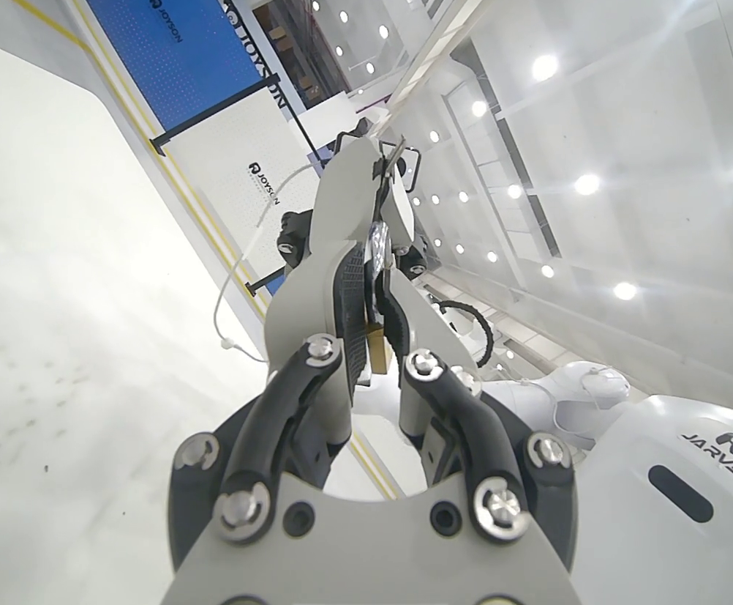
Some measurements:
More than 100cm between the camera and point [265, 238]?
yes

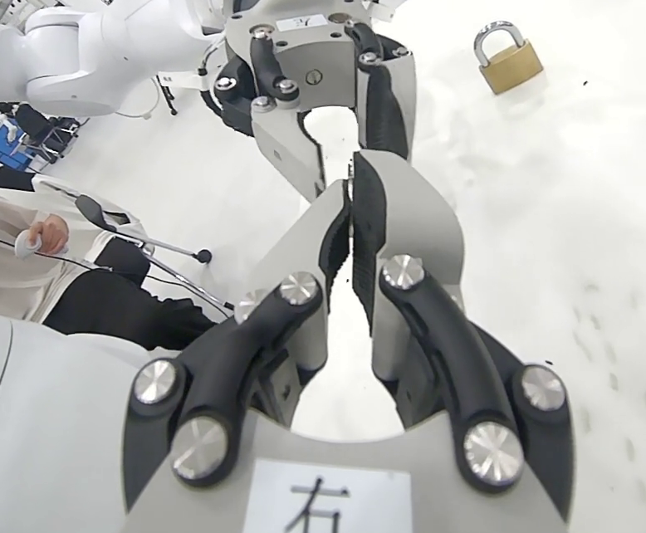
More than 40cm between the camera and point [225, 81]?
no

